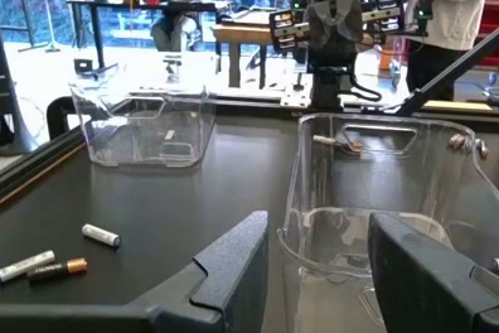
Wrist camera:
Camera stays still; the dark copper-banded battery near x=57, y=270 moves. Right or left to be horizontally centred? right
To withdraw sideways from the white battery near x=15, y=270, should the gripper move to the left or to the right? right
